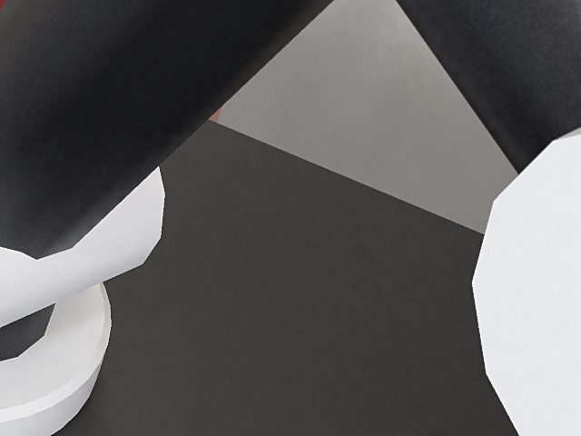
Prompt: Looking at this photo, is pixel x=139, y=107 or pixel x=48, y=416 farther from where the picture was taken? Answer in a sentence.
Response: Comparing pixel x=48, y=416 and pixel x=139, y=107, the more distant object is pixel x=48, y=416.

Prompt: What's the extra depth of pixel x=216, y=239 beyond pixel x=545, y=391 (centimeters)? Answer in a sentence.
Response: Pixel x=216, y=239 is more remote from the camera than pixel x=545, y=391 by 43.4 cm.

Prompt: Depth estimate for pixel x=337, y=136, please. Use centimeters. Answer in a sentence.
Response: Pixel x=337, y=136 sits 195.8 cm from the camera.

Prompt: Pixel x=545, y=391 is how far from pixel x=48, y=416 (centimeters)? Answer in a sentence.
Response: The distance of pixel x=48, y=416 from pixel x=545, y=391 is about 33.7 cm.

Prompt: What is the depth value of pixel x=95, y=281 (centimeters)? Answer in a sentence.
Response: Looking through the camera, pixel x=95, y=281 is about 57.9 cm away.

